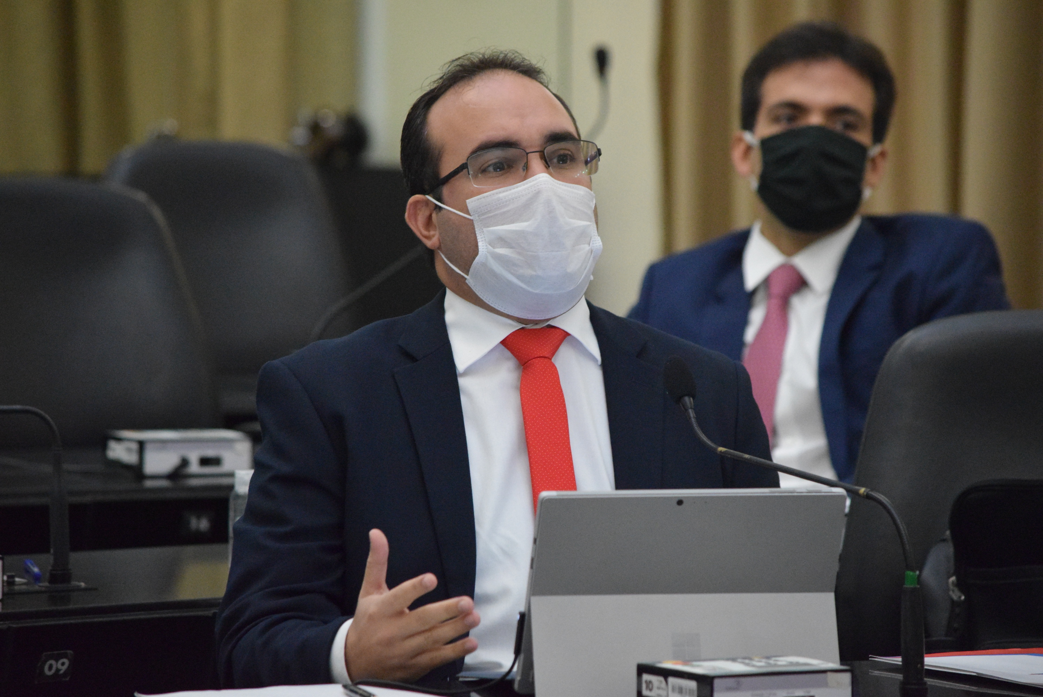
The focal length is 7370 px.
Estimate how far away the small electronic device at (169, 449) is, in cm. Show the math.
Edge pixels: (105, 453), (252, 450)
True size: about 17.5 cm
Apparent size = sqrt((252 - 105)^2 + (453 - 450)^2) = 147 px
Distance = focal length * true size / apparent size = 7370 * 17.5 / 147 = 877.4 cm
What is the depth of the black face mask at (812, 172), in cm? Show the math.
Edge pixels: (758, 178), (863, 178)
True size: about 12.1 cm
Apparent size = 863 - 758 = 105 px
Distance = focal length * true size / apparent size = 7370 * 12.1 / 105 = 849.3 cm
